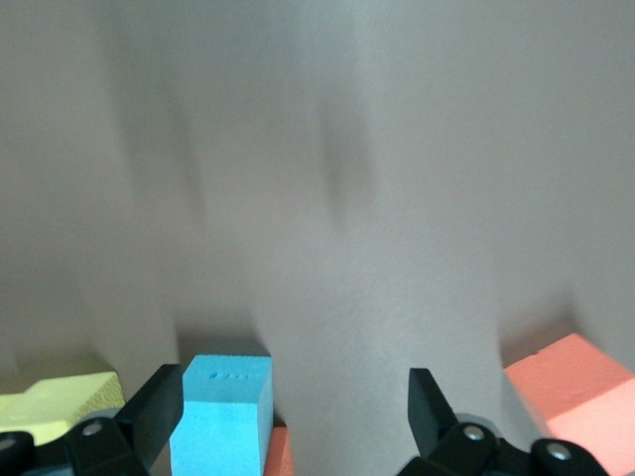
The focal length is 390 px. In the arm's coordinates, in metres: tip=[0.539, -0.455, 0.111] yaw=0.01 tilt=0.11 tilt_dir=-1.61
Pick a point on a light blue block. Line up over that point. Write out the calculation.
Light blue block: pixel (221, 435)
Going straight down, the gripper lands at: (307, 294)
Error right in the image ~ -0.052 m
Error up in the image ~ -0.070 m
Image right, in the arm's axes = (cos(yaw), sin(yaw)) = (cos(0.01), sin(0.01)) = (1.000, 0.010)
Image up, in the arm's axes = (-sin(yaw), cos(yaw)) = (-0.010, 1.000)
Move = error right * image right + error up * image up = -0.052 * (1.000, 0.010) + (-0.070) * (-0.010, 1.000) = (-0.051, -0.071) m
Goal = tip + move = (0.539, -0.455) + (-0.051, -0.071) = (0.488, -0.526) m
Length of the move = sqrt((-0.051)**2 + (-0.071)**2) = 0.087 m
Lined up before moving (within 0.02 m)? 0.087 >= 0.02, so no
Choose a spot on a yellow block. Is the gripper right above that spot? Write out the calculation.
Yellow block: pixel (47, 411)
Going straight down, the gripper lands at: (307, 294)
Error right in the image ~ -0.175 m
Error up in the image ~ -0.065 m
Image right, in the arm's axes = (cos(yaw), sin(yaw)) = (cos(0.01), sin(0.01)) = (1.000, 0.010)
Image up, in the arm's axes = (-sin(yaw), cos(yaw)) = (-0.010, 1.000)
Move = error right * image right + error up * image up = -0.175 * (1.000, 0.010) + (-0.065) * (-0.010, 1.000) = (-0.174, -0.067) m
Goal = tip + move = (0.539, -0.455) + (-0.174, -0.067) = (0.365, -0.522) m
Length of the move = sqrt((-0.174)**2 + (-0.067)**2) = 0.186 m
Lined up (within 0.02 m)? 0.186 >= 0.02, so no
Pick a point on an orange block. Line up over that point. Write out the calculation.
Orange block: pixel (576, 392)
Going straight down, the gripper lands at: (307, 294)
Error right in the image ~ 0.172 m
Error up in the image ~ -0.050 m
Image right, in the arm's axes = (cos(yaw), sin(yaw)) = (cos(0.01), sin(0.01)) = (1.000, 0.010)
Image up, in the arm's axes = (-sin(yaw), cos(yaw)) = (-0.010, 1.000)
Move = error right * image right + error up * image up = 0.172 * (1.000, 0.010) + (-0.050) * (-0.010, 1.000) = (0.172, -0.048) m
Goal = tip + move = (0.539, -0.455) + (0.172, -0.048) = (0.711, -0.503) m
Length of the move = sqrt(0.172**2 + (-0.048)**2) = 0.179 m
Lined up before moving (within 0.02 m)? 0.179 >= 0.02, so no
